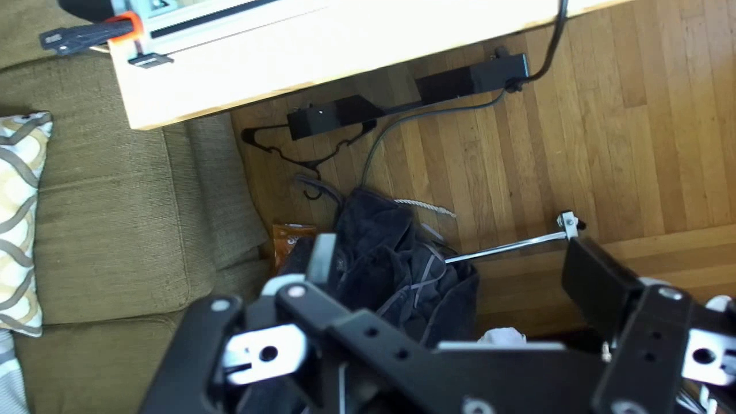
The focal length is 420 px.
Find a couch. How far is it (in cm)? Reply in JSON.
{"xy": [152, 233], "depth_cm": 85.8}
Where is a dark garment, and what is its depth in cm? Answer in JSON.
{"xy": [392, 279], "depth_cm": 104.4}
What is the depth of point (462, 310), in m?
1.028
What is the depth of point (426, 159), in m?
1.229
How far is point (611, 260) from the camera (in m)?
0.137
